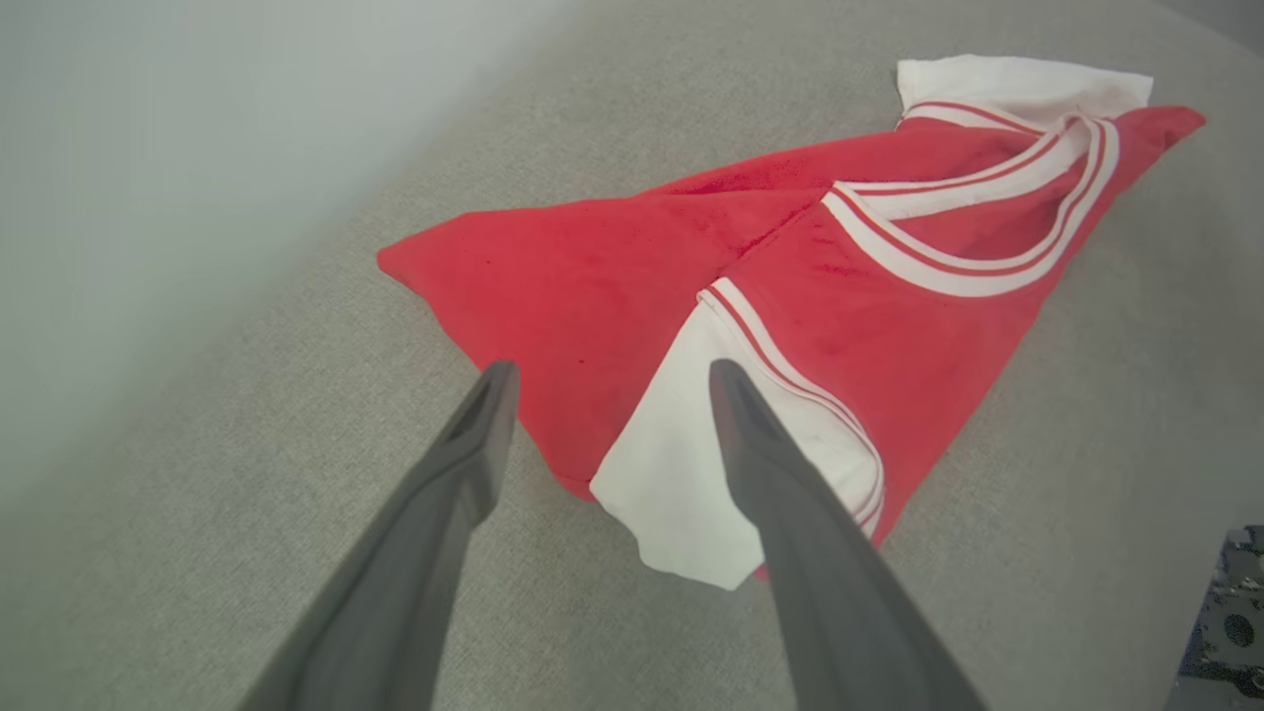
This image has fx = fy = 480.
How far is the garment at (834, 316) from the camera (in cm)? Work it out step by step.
Actual span ≈ 19.1 cm
Endpoints: (777, 154), (901, 508)
Apparent span = √((901 - 777)² + (508 - 154)²) = 375 px
Distance = focal length × actual span / apparent span = 480 × 19.1 / 375 = 24.4 cm
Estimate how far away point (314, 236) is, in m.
0.454
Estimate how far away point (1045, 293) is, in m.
0.245
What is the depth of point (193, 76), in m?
0.318
